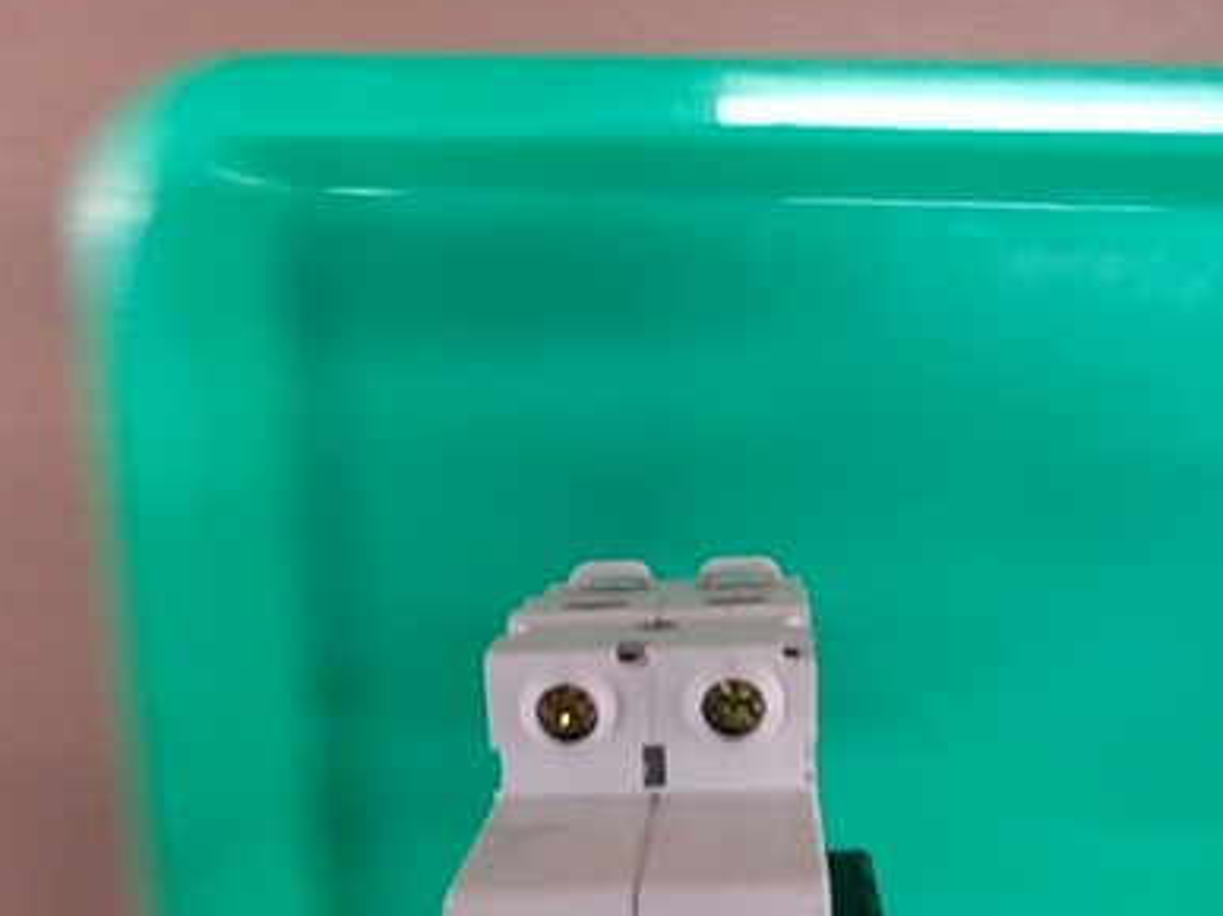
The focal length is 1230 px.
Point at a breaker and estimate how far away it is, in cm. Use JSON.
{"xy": [636, 908], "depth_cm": 11.8}
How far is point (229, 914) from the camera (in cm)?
26.7
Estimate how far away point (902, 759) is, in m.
0.276
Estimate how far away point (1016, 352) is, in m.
0.254
